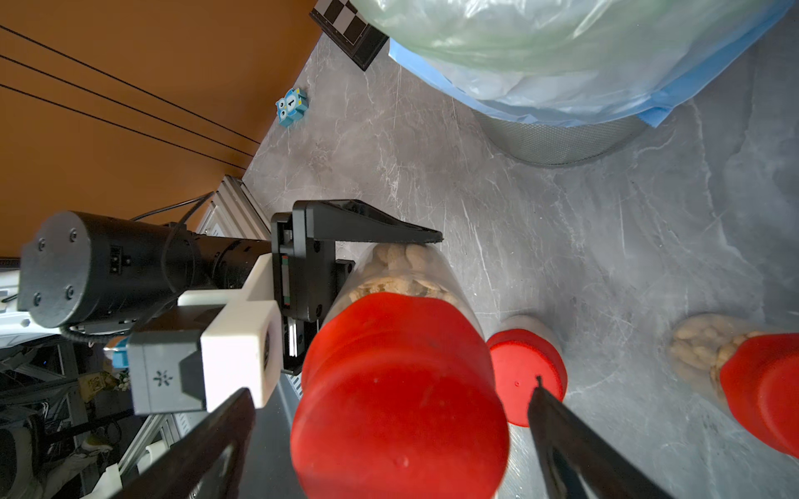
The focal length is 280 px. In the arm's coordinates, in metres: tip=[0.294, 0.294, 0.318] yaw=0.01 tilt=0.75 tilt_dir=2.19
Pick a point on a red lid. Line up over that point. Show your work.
Red lid: at (525, 357)
Where the gripper would land: (392, 403)
Error right in the image ≈ 0.032 m
Error up in the image ≈ -0.018 m (measured in the arm's xy plane; from this camera angle, the point appears above the landing spot)
Image right, in the arm's axes = (cos(yaw), sin(yaw)) = (cos(0.01), sin(0.01)) = (1.000, 0.010)
Image up, in the arm's axes = (-sin(yaw), cos(yaw)) = (-0.010, 1.000)
Move = error right × image right + error up × image up = 0.032 × (1.000, 0.010) + (-0.018) × (-0.010, 1.000) = (0.032, -0.018) m
Target = tip + move = (0.294, 0.294) + (0.032, -0.018) = (0.326, 0.276) m
Length of the move = √(0.032² + (-0.018)²) = 0.037 m
Lined up before moving (within 0.02 m)? 0.037 ≥ 0.02, so no
